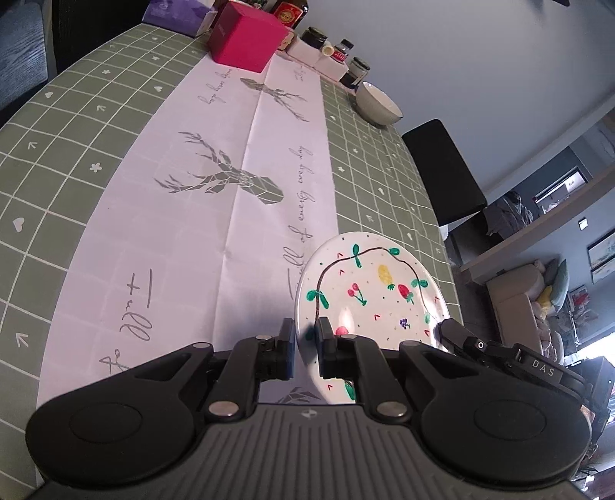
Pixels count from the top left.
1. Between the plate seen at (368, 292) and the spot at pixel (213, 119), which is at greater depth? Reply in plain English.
The spot at pixel (213, 119).
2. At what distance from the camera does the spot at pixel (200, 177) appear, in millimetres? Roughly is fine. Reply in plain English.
307 mm, roughly.
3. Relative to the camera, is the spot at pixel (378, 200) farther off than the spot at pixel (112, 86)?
Yes
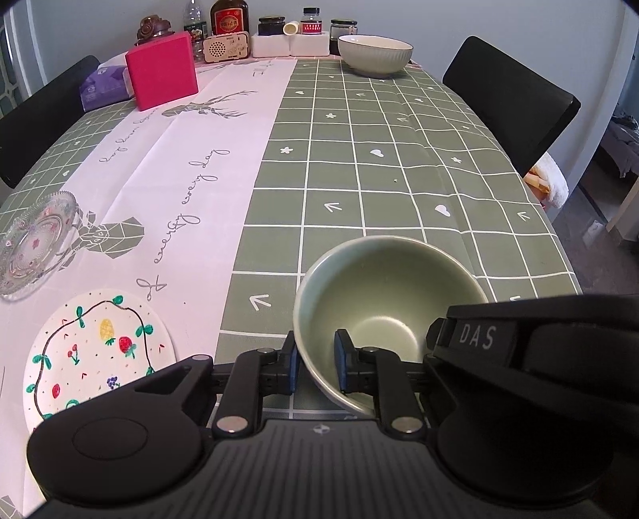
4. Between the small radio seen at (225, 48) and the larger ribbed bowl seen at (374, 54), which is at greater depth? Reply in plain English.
The small radio.
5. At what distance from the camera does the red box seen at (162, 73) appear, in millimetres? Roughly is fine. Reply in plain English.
375 mm, roughly.
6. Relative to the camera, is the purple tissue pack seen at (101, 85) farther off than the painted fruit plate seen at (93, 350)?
Yes
